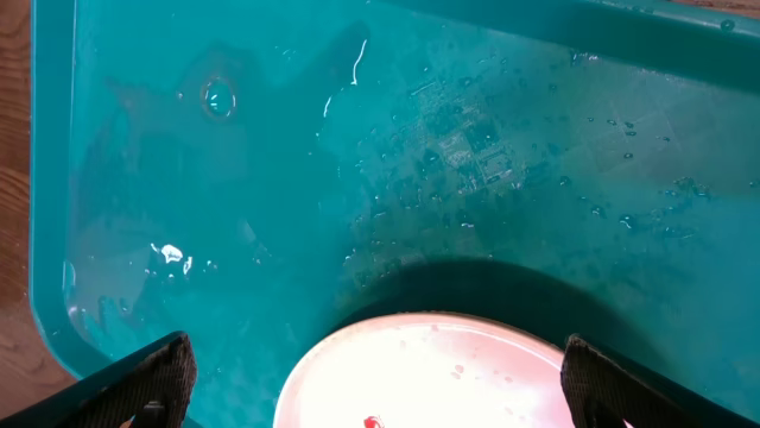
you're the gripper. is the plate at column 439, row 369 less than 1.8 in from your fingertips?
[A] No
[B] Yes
[A] No
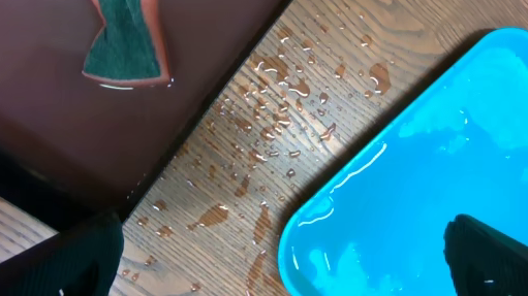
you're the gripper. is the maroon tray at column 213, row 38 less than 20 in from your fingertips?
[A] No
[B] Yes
[B] Yes
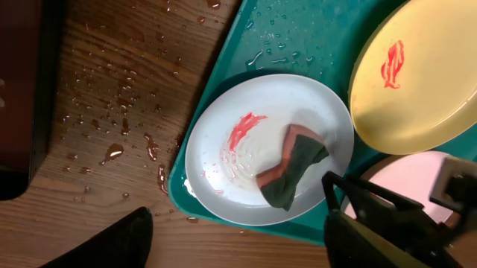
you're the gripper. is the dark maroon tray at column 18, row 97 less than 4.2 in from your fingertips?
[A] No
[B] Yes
[A] No
